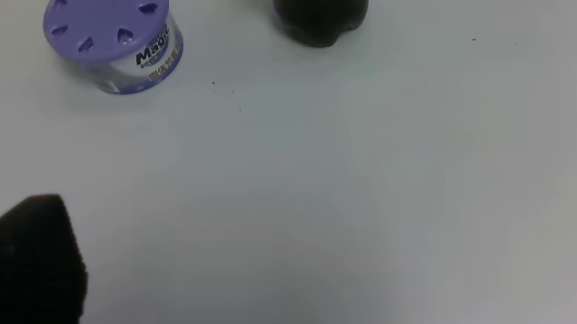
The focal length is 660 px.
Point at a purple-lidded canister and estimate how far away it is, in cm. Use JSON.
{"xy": [110, 26], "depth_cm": 41.4}
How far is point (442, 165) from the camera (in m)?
0.39
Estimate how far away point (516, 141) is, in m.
0.40
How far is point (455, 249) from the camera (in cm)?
36.2
